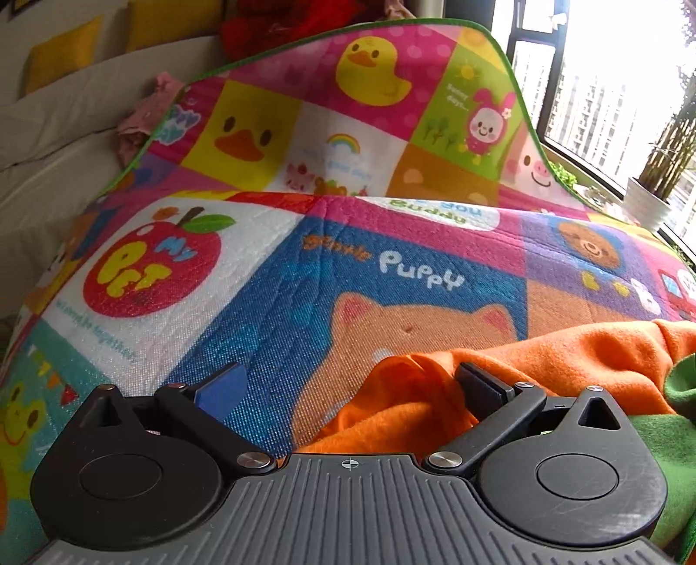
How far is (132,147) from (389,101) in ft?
1.830

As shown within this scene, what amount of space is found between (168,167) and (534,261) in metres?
0.612

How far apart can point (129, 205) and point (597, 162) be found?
2793 mm

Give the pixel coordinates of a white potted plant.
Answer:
(648, 204)

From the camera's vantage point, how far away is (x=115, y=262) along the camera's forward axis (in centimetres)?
22.7

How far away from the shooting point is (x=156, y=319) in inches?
7.29

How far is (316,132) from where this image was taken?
0.485 m

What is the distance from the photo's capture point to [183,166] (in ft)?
1.735

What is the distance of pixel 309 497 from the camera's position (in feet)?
0.160

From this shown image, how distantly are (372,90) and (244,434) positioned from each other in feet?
1.612

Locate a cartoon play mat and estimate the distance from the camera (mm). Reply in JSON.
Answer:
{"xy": [392, 270], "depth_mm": 235}

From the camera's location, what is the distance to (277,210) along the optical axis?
0.934 ft

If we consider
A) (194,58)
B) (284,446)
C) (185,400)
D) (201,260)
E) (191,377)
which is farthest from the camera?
(194,58)

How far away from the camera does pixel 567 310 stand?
214 mm

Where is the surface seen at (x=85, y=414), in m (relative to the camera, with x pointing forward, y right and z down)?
(0.061, -0.071, 0.034)

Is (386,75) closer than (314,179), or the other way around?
(386,75)

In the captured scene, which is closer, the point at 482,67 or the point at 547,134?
the point at 482,67

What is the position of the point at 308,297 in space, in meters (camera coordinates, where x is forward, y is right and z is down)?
(0.211, -0.026, 0.006)

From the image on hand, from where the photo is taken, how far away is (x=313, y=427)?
14.8 cm
